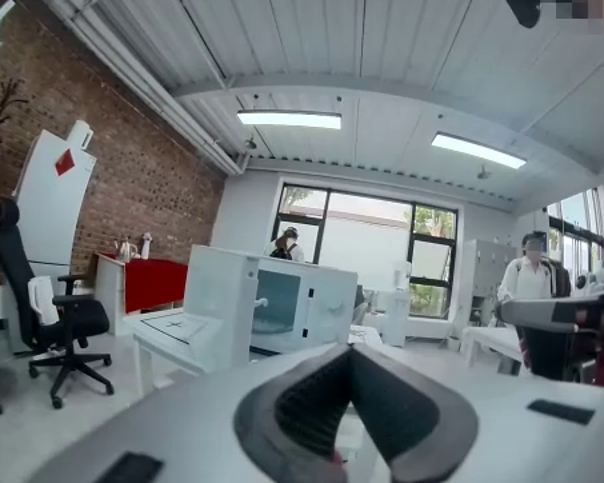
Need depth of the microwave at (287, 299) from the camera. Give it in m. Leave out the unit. 0.51
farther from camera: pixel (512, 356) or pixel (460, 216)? pixel (460, 216)
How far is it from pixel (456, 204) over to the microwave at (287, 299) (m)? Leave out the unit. 4.00
